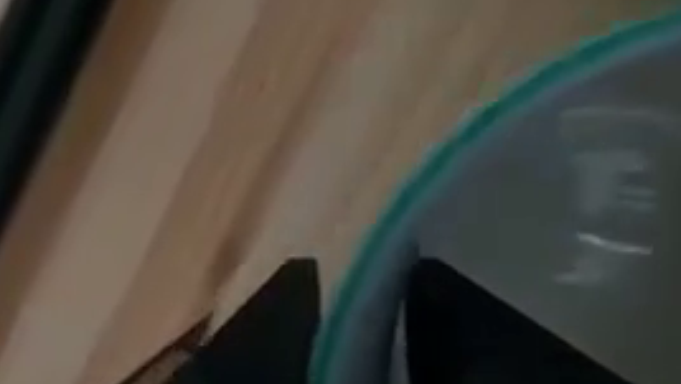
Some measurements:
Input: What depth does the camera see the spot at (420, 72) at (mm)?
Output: About 174 mm.
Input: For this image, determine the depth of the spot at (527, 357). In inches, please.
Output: About 3.0 in.
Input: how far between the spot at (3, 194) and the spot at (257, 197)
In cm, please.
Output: About 7.7 cm.
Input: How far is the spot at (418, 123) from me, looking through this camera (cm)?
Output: About 17.5 cm.
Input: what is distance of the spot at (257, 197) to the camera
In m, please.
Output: About 0.232 m.
